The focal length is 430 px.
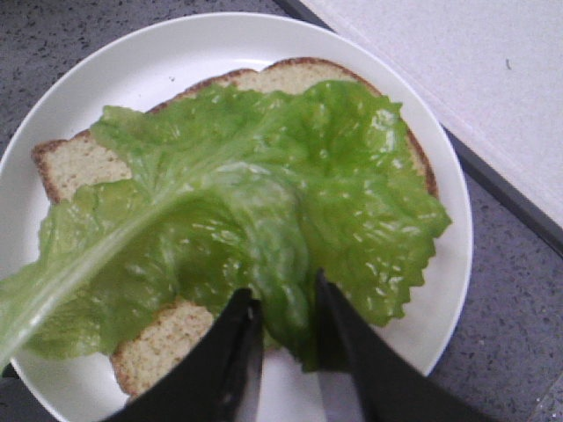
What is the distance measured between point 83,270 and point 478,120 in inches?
6.95

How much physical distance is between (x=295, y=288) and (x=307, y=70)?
113 millimetres

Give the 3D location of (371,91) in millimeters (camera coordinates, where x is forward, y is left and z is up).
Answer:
(190, -41, 48)

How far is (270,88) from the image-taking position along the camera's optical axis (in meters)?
0.19

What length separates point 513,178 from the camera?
0.19 m

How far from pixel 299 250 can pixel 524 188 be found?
127mm

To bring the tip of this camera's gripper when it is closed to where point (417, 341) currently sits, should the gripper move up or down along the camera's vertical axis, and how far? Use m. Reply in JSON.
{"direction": "down", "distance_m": 0.019}

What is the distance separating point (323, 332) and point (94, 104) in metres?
0.15

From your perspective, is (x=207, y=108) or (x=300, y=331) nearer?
(x=300, y=331)

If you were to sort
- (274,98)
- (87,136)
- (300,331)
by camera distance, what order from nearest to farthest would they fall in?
(300,331) → (274,98) → (87,136)

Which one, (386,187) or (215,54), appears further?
(215,54)

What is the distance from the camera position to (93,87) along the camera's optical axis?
0.19 m

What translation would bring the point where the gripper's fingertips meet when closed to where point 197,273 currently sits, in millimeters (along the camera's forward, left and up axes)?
(20, 29, 9)

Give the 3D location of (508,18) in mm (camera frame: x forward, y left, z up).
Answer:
(225, -118, 94)

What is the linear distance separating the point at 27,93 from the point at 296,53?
0.418 feet

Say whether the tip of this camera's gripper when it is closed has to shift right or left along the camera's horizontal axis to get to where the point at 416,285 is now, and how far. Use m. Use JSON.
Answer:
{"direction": "right", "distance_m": 0.040}

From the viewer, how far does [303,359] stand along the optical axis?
0.368 ft

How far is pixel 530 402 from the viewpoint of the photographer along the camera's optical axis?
165 mm

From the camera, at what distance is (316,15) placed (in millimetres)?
220

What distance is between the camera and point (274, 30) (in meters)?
0.20

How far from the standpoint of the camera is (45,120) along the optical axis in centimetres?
18.1

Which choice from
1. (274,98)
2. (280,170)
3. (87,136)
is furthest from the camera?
(87,136)

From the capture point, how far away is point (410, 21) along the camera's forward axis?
221mm

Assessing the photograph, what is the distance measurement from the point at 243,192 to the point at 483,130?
133 millimetres

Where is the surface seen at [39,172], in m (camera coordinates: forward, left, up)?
(0.178, 0.098, 0.011)

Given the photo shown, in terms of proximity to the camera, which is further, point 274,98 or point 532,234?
point 532,234

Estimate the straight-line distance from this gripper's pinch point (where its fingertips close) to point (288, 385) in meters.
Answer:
0.06
